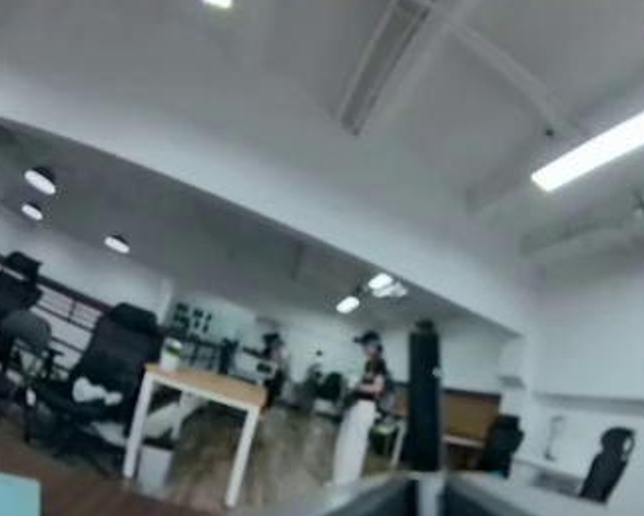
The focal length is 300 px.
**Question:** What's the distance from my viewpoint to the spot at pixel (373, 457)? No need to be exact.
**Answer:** The camera is 3.65 m from the spot at pixel (373, 457).

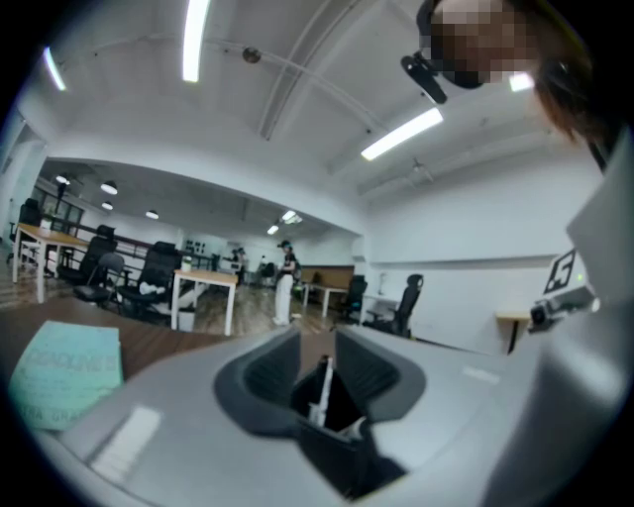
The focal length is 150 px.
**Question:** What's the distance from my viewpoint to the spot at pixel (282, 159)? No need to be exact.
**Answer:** The camera is 2.53 m from the spot at pixel (282, 159).

